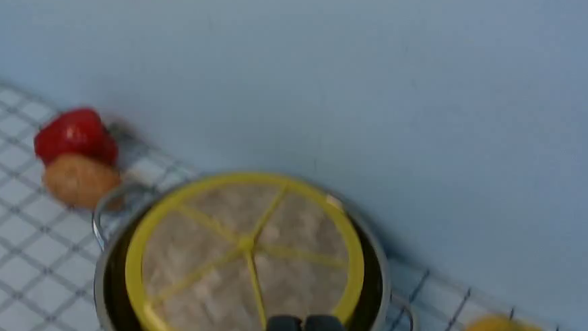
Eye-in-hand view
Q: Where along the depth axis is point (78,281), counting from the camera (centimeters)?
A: ~59.4 cm.
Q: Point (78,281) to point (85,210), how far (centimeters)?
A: ~8.7 cm.
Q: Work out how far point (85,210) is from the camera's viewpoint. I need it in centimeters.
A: ~64.9 cm.
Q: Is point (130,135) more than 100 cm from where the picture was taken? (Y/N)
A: N.
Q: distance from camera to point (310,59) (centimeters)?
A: ~54.6 cm.
